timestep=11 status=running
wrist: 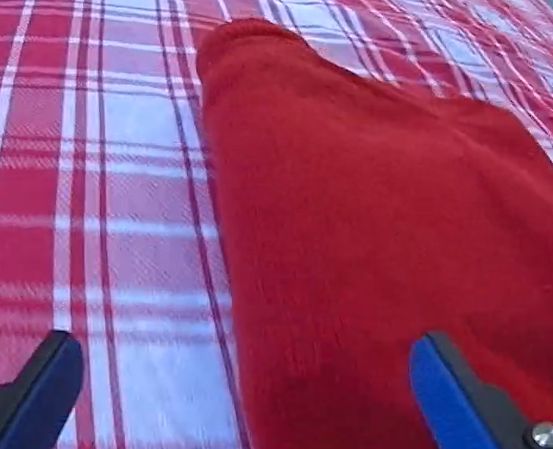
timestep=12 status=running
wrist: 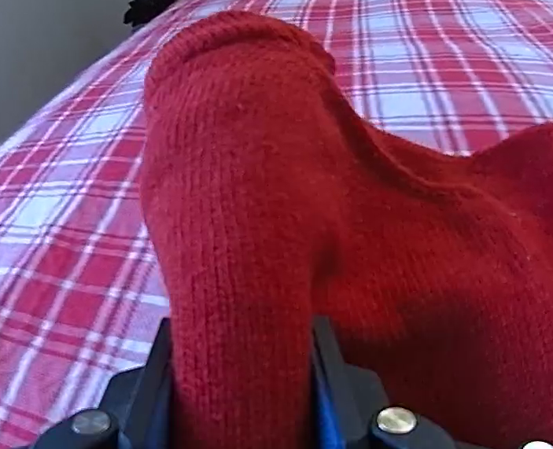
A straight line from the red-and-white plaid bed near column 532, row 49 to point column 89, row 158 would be 53.7 cm long.
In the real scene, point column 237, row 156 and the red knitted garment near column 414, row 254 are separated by 6.1 cm, point to point.
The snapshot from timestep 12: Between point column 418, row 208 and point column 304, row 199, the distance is 4.8 cm.
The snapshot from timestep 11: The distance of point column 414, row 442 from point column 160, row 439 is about 9.1 cm.
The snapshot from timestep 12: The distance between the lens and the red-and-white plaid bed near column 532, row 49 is 51.1 cm.
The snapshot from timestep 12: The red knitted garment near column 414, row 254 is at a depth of 14.2 cm.
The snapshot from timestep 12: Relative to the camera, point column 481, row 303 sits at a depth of 12.6 cm.
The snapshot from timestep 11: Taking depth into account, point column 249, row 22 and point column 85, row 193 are 14.8 cm apart.
